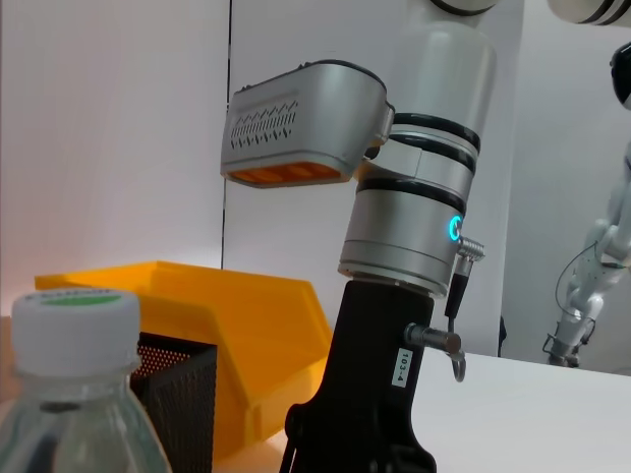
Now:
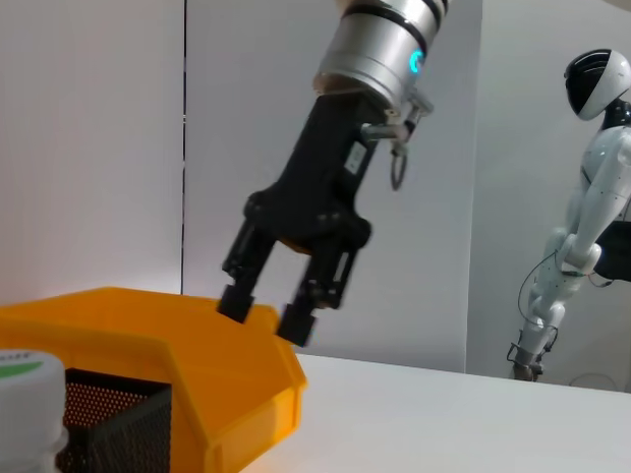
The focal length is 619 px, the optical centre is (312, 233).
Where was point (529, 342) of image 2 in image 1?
[566, 333]
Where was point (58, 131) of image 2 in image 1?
[110, 112]
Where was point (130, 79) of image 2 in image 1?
[177, 64]
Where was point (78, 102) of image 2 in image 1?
[129, 85]
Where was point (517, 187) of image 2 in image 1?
[558, 177]
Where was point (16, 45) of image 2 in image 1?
[73, 29]
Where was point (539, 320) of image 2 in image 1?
[577, 312]
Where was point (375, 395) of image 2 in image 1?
hidden
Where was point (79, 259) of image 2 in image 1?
[128, 235]
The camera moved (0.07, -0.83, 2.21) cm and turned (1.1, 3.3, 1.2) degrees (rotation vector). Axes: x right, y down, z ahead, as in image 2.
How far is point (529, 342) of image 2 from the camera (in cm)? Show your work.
Match in image 1: (566, 333)
Lens distortion: small
With the camera's turn undone = (566, 333) rotated by (-1.1, -3.3, -1.2) degrees = (528, 338)
Shift in y = 338 - 342 = -4 px, too small to triangulate
Estimated depth ~ 186.4 cm
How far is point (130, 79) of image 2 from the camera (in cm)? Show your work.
Match in image 1: (177, 64)
Lens distortion: small
With the camera's turn undone = (177, 64) rotated by (-1.1, -3.3, -1.2) degrees = (136, 78)
Shift in x = 136 - 130 = 6 px, too small to triangulate
Estimated depth ~ 75.0 cm
